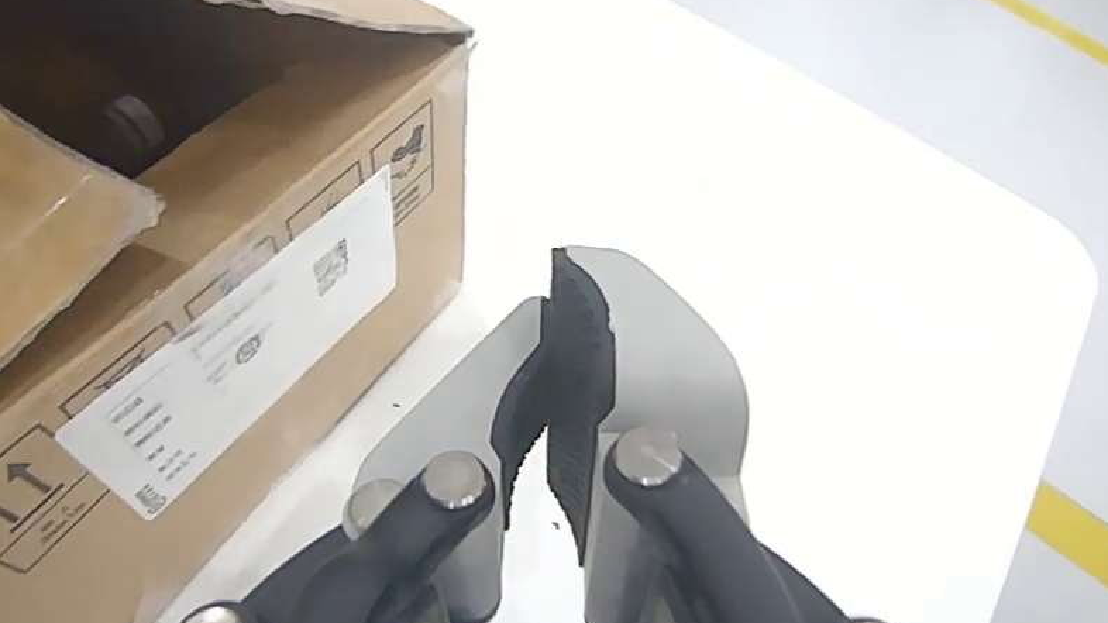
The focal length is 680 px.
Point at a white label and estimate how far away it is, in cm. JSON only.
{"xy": [181, 408], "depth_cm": 21.5}
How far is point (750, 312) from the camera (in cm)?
39.7
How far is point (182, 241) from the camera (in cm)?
19.1
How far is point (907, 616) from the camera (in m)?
0.318
